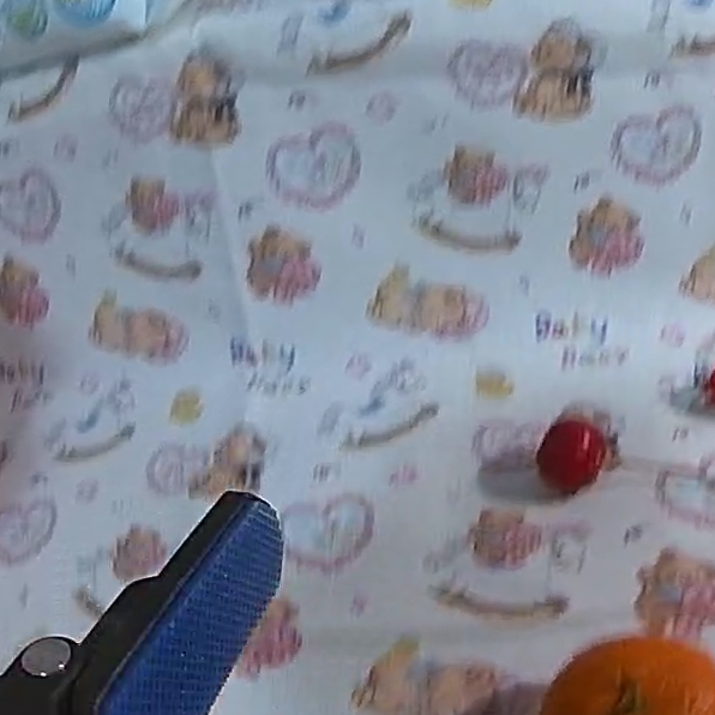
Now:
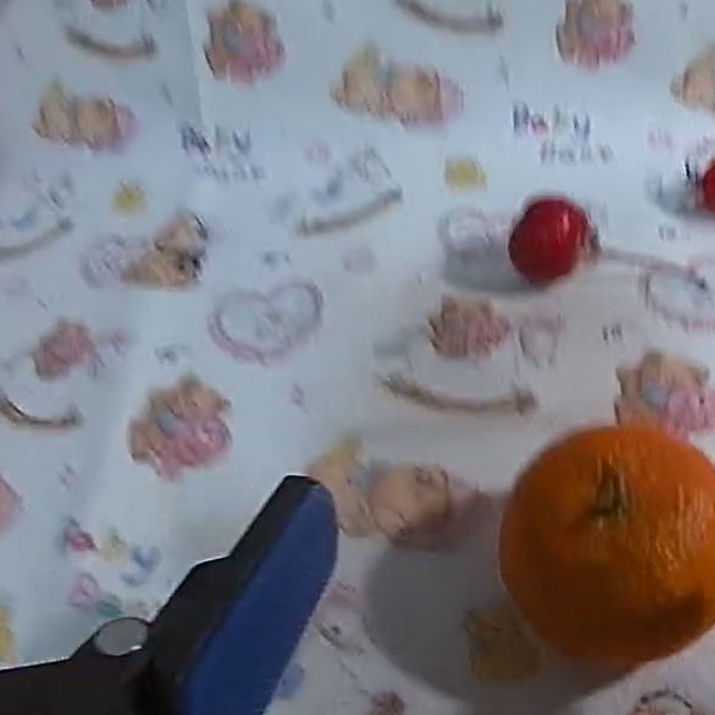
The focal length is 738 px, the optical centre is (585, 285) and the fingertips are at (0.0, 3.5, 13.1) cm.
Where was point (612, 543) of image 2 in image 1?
out of view
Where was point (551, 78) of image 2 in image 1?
[568, 287]
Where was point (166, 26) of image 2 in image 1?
[209, 250]
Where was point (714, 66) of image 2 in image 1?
out of view
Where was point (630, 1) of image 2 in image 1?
[636, 211]
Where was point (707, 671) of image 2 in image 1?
out of view
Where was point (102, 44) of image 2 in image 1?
[150, 265]
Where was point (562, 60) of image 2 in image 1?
[576, 269]
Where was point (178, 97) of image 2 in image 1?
[225, 315]
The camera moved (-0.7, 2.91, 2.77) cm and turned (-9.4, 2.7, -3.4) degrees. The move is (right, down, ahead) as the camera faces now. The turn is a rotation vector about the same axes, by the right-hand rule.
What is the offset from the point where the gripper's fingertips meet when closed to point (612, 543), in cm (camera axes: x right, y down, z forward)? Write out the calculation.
Same point in image 1: out of view, so can't triangulate
Estimated depth ≈ 12.7 cm
Right of the camera ≈ 0.5 cm
Down from the camera ≈ 4.6 cm
Offset = (right, down, depth) - fingertips = (0.5, 4.6, 12.7) - (0.0, 3.5, 13.1) = (0.5, 1.1, -0.4) cm
If I closed now, would that point be between the fingertips? maybe
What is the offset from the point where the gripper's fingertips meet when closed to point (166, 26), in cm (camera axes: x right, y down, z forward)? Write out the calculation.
Same point in image 1: (209, 250)
Lens distortion: too large to triangulate
Estimated depth ≈ 22.6 cm
Right of the camera ≈ -15.3 cm
Down from the camera ≈ -9.4 cm
Offset = (right, down, depth) - fingertips = (-15.3, -9.4, 22.6) - (0.0, 3.5, 13.1) = (-15.3, -12.9, 9.5) cm
If I closed now, would that point be between the fingertips? no
